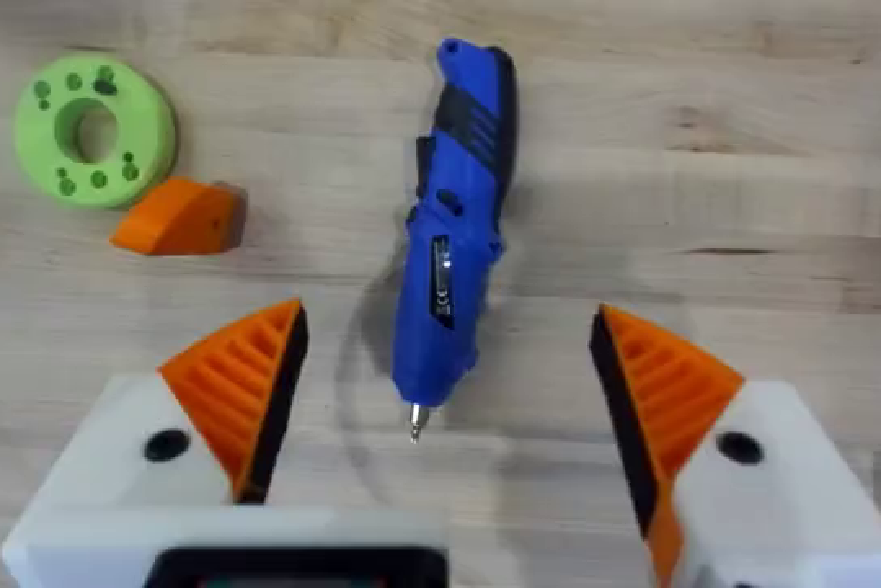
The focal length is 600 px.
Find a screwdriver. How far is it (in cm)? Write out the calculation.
Position in the image: (454, 245)
Edge pixels: (424, 425), (482, 47)
Apparent size = √((482 − 424)² + (425 − 47)²) = 382 px
Real size ≈ 21.4 cm
Distance = focal length × real size ÷ apparent size = 600 × 21.4 ÷ 382 = 33.6 cm
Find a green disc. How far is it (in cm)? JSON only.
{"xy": [95, 128], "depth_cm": 36.4}
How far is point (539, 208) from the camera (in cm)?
36.1
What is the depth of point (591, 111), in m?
0.357
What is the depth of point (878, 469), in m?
0.364
